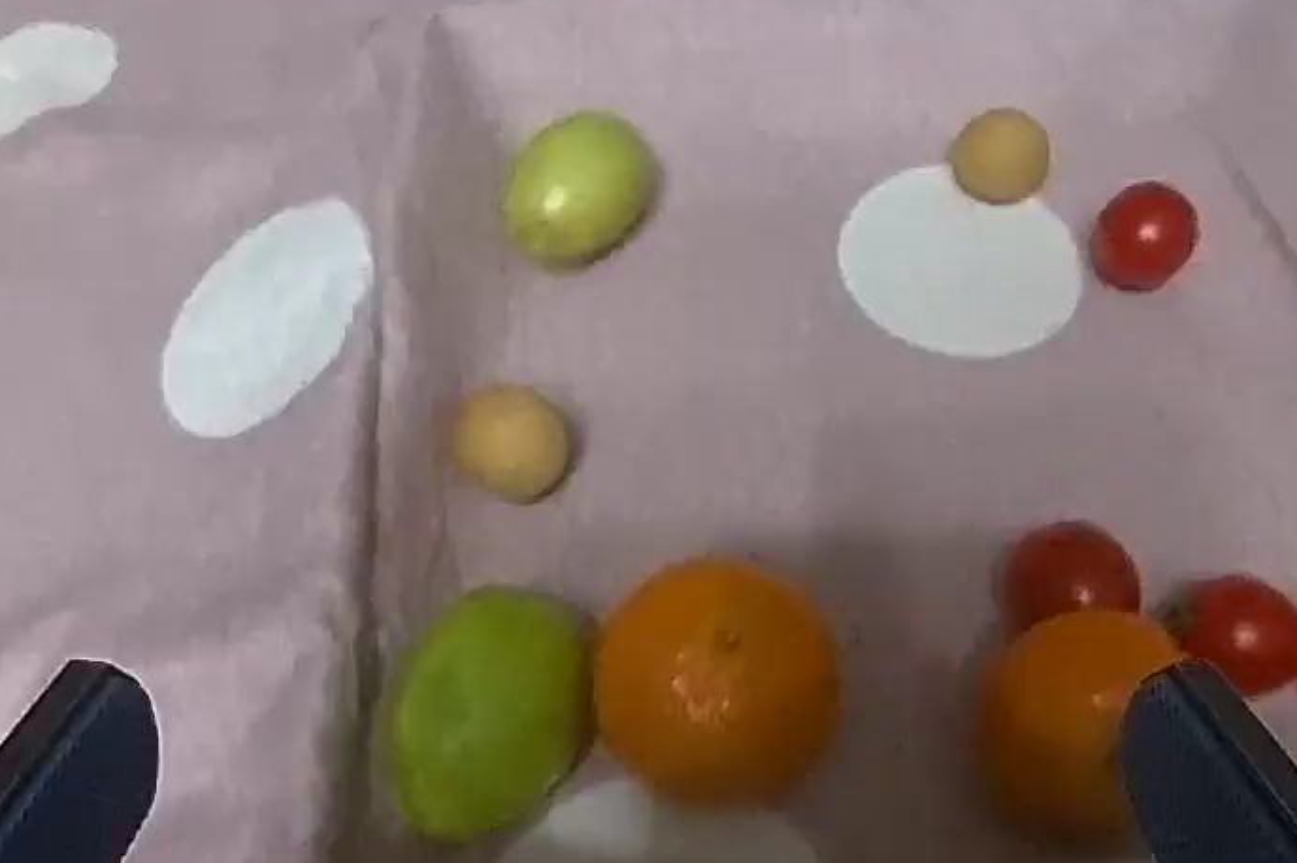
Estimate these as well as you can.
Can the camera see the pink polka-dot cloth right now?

Yes

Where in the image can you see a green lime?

(x=481, y=733)

